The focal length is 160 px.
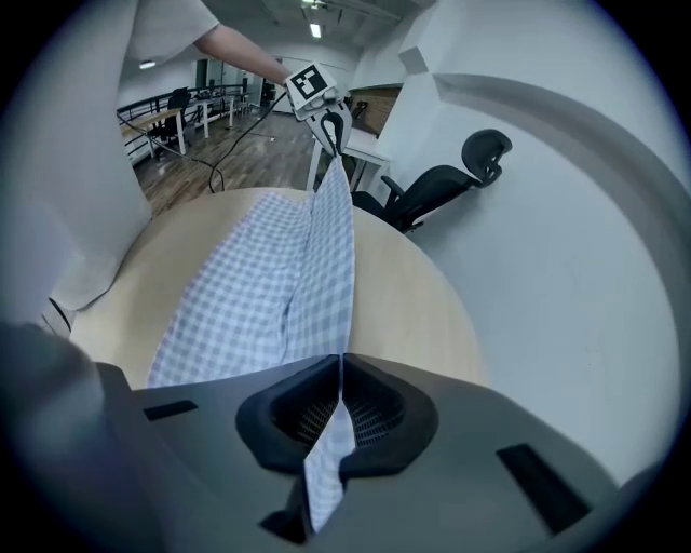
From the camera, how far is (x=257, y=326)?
23.7 cm

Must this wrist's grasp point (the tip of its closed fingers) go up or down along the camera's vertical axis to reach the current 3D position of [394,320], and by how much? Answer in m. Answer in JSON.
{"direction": "down", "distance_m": 0.044}

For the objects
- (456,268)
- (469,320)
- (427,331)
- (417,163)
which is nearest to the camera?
(427,331)

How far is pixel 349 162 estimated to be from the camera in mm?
2680

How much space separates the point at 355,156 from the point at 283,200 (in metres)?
0.891

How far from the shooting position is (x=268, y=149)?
2.215m

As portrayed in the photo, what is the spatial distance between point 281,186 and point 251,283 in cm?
182.3

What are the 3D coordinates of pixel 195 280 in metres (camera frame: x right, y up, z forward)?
(-0.265, -0.012, 0.239)

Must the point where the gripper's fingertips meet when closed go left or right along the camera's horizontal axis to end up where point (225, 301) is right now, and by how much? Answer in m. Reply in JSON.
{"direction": "left", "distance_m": 0.189}

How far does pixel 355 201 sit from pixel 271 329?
1038 mm

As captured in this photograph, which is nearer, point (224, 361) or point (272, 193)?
point (224, 361)

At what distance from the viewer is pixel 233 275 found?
26.8 centimetres

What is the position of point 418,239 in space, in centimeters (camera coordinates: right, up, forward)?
(49.8, 22.7, 100.4)

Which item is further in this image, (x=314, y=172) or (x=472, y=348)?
(x=314, y=172)

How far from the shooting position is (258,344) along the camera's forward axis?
0.735ft

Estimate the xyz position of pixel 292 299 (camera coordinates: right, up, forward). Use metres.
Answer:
(-0.088, -0.045, 0.280)

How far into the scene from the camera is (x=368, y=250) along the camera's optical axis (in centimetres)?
41.6

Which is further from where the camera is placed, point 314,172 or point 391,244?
point 314,172

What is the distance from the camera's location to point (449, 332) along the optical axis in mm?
354

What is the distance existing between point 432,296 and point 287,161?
8.682 feet

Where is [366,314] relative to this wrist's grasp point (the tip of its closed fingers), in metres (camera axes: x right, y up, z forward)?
(0.054, -0.027, 0.206)

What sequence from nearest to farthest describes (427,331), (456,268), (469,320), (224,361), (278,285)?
(224,361) < (278,285) < (427,331) < (469,320) < (456,268)

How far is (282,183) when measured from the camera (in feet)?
5.646

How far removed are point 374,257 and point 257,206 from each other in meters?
0.330

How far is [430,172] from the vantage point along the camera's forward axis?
0.407 meters

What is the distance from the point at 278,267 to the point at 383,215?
533mm

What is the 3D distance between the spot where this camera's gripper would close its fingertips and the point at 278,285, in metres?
0.215
